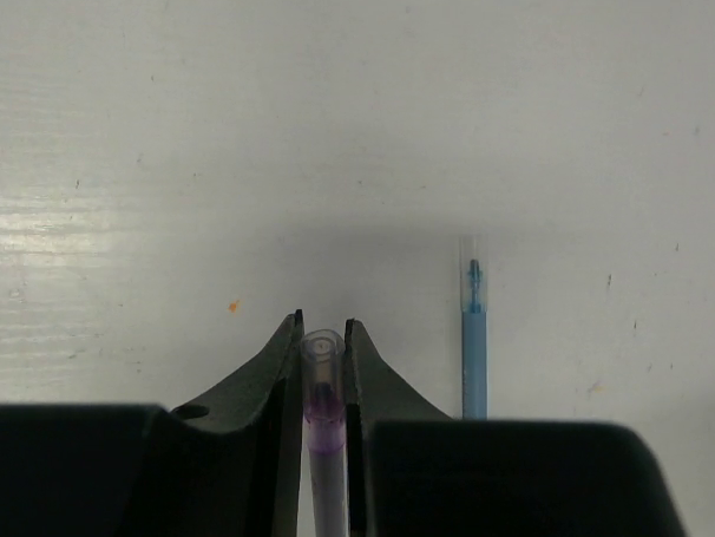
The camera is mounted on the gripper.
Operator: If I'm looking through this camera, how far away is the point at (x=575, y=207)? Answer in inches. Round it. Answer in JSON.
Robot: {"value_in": 10}
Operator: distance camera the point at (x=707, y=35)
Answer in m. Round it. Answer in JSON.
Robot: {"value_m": 0.29}
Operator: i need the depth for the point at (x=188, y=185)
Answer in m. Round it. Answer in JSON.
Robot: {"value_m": 0.18}
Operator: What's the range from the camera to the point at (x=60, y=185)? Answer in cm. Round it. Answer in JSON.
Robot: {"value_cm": 17}
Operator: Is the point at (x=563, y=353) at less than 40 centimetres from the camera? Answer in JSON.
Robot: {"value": true}
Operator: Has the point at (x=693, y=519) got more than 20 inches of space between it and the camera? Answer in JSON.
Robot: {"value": false}
